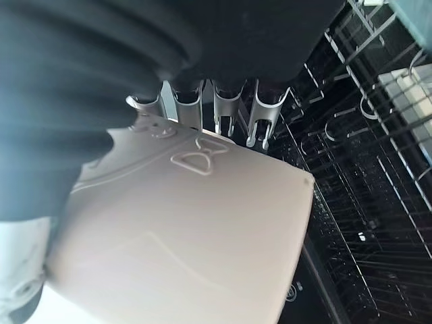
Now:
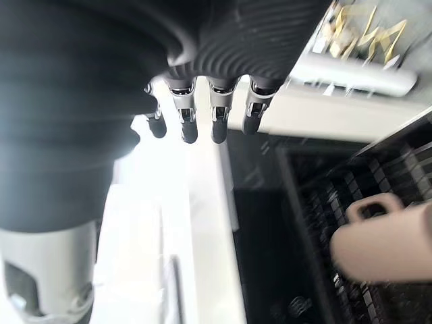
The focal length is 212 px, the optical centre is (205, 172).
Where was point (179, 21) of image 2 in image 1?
on the gripper
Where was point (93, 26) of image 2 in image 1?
on the gripper
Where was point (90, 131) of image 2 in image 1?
on the gripper
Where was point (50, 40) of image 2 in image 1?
moved
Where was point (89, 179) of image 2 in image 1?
on the gripper
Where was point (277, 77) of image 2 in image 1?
on the gripper
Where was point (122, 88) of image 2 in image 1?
on the gripper
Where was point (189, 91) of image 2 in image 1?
on the gripper
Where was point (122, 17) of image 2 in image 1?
on the gripper
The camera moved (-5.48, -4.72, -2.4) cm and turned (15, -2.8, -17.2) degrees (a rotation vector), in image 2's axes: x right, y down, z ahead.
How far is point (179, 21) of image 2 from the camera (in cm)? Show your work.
In image 1: it moves with the camera, so can't triangulate
Depth by eye ~ 5.7 cm
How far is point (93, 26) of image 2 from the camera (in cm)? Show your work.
In image 1: it moves with the camera, so can't triangulate
Depth by eye ~ 4.7 cm
